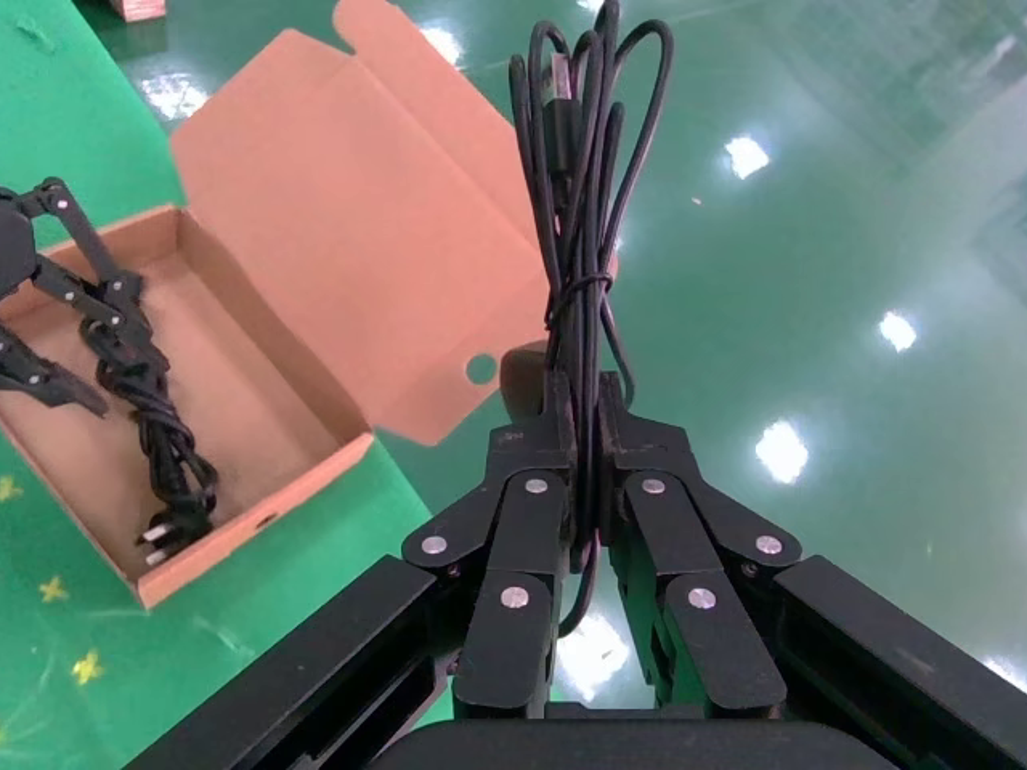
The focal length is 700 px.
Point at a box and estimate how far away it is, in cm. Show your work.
Location: (340, 268)
Edges: (64, 508), (496, 112)
Span in pixels = sqrt((496 - 64)**2 + (508 - 112)**2) = 586 px
Actual span ~ 40.6 cm
Distance from the camera = focal length * actual span / span in pixels = 700 * 40.6 / 586 = 48.5 cm
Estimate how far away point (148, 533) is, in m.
0.455
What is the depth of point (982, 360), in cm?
109.2
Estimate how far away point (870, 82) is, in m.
1.488
